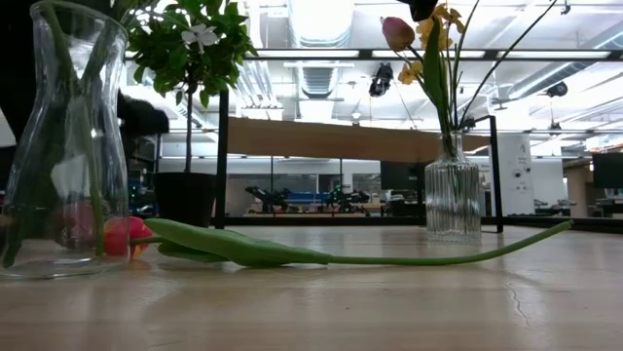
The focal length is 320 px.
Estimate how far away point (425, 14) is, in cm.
37.3
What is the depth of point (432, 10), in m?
0.367
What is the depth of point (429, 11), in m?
0.368
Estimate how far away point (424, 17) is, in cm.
38.0
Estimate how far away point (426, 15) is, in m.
0.376
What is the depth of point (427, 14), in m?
0.374
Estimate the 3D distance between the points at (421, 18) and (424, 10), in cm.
1.5
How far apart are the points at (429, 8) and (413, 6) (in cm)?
2.2
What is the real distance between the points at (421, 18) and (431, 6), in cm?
2.0
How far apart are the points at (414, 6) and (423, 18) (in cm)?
3.4
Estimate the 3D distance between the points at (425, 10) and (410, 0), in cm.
3.0
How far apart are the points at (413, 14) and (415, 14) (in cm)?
0.2
